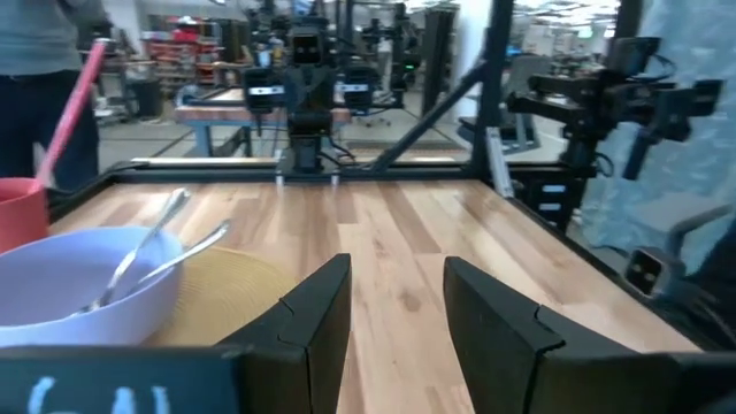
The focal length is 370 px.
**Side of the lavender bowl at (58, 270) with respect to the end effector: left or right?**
That's left.

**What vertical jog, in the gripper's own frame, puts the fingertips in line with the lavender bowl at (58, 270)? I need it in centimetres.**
The up/down move of the end effector in its own frame that lines it up with the lavender bowl at (58, 270) is 11.2cm down.

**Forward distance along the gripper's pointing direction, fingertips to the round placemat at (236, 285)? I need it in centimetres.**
Still 26.4cm.

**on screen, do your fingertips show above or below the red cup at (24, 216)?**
In the camera image, the fingertips are below the red cup at (24, 216).

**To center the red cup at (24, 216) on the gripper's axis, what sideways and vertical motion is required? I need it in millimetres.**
The alignment correction needed for the red cup at (24, 216) in the gripper frame is 345mm to the left and 72mm down.

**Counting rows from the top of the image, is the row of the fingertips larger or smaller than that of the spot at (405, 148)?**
The row number is larger for the fingertips.

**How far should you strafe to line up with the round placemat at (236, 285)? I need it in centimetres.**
16.1cm to the left to line up with the round placemat at (236, 285).

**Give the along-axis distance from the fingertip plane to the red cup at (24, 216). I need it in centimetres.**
Looks like 23.5cm.

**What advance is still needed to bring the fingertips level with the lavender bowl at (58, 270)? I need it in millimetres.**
About 202mm along the axis.

